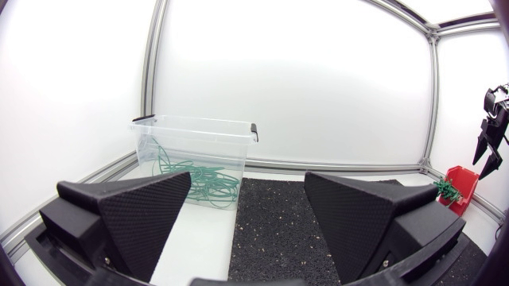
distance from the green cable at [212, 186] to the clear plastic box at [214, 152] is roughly 7.9 centimetres
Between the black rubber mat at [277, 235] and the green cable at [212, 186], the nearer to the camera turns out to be the black rubber mat.
